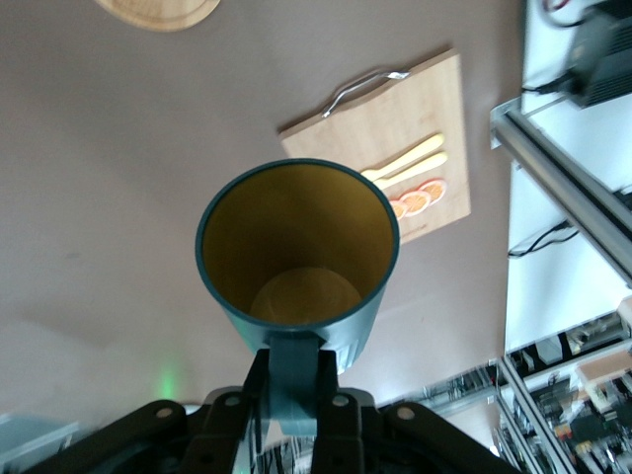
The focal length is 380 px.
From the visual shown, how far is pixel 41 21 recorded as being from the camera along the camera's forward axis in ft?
1.130

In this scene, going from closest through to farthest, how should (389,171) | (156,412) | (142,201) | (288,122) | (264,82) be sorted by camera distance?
(156,412) < (264,82) < (288,122) < (142,201) < (389,171)

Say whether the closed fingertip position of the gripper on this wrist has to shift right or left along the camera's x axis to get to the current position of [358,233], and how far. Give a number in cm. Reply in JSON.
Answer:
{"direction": "right", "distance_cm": 2.8}

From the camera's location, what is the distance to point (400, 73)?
18.22 inches

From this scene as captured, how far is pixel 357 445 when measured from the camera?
90mm

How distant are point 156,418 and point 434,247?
740 millimetres

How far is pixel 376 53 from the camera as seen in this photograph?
0.446 m

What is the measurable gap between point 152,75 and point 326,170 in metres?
0.334

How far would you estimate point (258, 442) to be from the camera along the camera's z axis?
12.7 centimetres

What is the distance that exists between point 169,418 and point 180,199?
0.465 m

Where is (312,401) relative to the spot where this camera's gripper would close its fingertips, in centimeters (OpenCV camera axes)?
(0.8, -0.8, -3.4)

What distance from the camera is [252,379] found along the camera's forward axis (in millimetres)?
134

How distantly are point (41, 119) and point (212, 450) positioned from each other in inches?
17.98

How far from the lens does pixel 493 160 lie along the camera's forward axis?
0.633 meters

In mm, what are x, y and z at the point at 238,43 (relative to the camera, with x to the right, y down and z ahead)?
(-85, -207, 400)

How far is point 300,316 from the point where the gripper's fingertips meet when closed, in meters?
0.039

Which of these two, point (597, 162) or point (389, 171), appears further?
point (597, 162)

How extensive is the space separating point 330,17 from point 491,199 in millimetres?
467

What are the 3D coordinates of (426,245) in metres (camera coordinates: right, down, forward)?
(0.216, 0.008, 0.775)

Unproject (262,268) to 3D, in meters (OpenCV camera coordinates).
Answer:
(-0.029, 0.014, 0.196)

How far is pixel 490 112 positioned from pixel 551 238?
0.478m

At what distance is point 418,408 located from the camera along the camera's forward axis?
111 millimetres

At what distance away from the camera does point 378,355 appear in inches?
46.01

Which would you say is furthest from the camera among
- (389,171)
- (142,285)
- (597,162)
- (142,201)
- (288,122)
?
(597,162)

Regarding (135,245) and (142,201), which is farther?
(135,245)

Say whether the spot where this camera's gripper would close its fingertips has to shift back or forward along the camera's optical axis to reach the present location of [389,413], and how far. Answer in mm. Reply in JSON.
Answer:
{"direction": "back", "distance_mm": 53}
